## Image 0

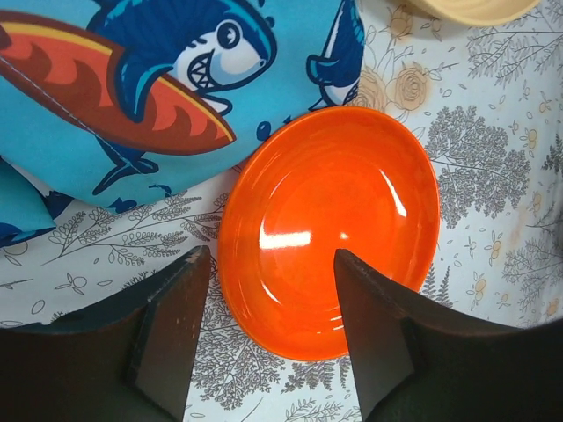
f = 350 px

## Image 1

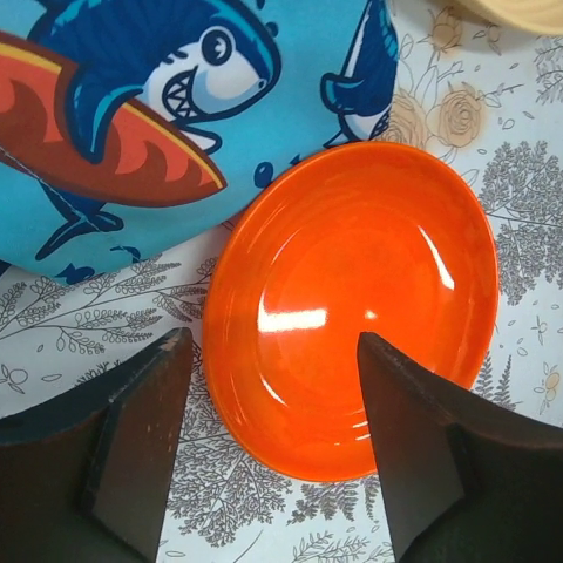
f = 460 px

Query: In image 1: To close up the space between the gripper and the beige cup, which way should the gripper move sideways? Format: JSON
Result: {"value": "right"}
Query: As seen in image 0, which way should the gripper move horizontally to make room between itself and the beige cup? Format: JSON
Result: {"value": "left"}
